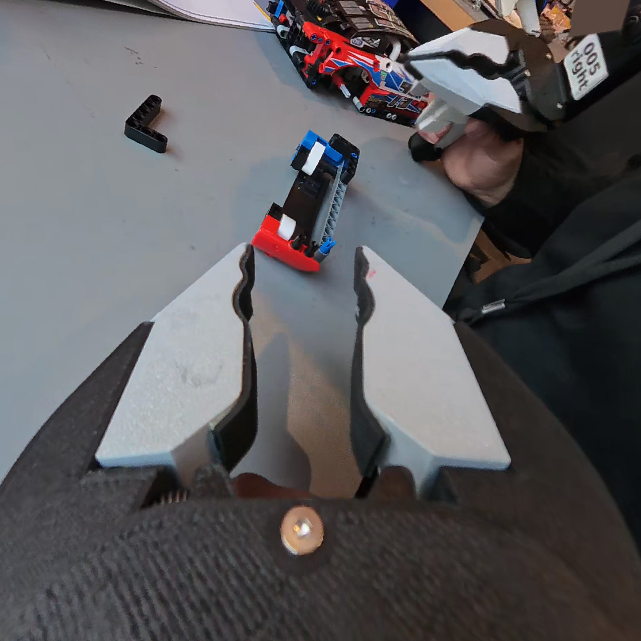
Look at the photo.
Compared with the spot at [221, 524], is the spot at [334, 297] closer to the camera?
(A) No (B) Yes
A
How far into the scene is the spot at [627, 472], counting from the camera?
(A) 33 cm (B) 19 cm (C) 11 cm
B
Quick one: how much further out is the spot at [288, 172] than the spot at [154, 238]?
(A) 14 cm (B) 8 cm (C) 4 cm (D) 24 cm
B
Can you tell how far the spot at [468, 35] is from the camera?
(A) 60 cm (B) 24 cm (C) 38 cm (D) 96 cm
B
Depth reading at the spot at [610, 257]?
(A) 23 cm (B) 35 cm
A
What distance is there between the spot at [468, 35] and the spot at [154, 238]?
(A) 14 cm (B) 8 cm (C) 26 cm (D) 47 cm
C
